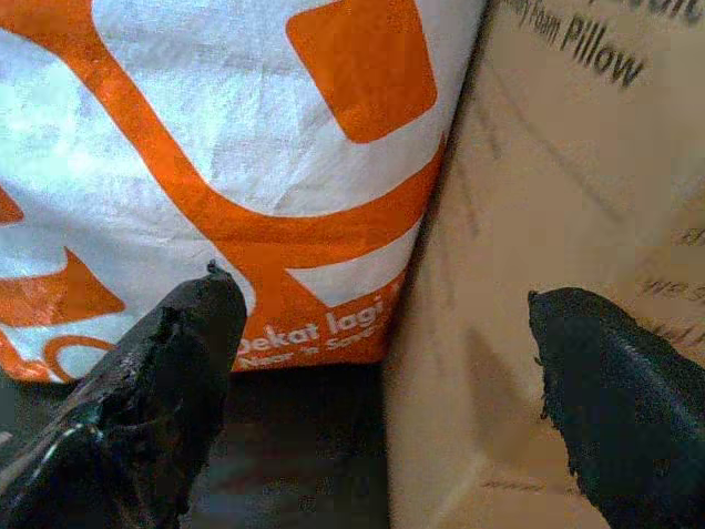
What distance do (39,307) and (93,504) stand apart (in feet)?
0.772

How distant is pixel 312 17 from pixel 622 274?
0.136 meters

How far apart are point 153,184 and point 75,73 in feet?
0.166

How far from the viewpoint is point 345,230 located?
228 millimetres

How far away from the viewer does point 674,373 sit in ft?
0.212

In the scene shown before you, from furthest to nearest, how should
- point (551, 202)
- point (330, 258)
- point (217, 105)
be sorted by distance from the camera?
point (330, 258)
point (217, 105)
point (551, 202)

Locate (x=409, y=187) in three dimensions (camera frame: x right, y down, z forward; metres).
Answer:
(0.029, -0.039, 0.228)

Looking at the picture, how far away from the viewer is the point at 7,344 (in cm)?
26.9

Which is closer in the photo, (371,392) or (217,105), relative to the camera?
(217,105)

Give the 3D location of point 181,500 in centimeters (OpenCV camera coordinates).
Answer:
(-2.7, 3.7, 6.9)

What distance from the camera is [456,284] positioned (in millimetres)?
198

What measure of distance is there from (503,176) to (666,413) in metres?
0.115

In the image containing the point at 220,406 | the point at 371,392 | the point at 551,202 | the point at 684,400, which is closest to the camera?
the point at 684,400

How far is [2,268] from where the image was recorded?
23.1cm

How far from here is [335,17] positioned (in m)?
0.165

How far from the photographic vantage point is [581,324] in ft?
0.268

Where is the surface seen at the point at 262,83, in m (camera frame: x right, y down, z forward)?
(-0.036, -0.072, 0.176)

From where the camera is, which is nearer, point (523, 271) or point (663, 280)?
point (663, 280)

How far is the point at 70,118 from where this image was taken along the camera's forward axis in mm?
184

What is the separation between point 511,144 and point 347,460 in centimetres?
22.0

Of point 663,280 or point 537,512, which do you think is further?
point 537,512

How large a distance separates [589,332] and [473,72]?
0.522 ft

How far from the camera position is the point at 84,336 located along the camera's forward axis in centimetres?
25.6
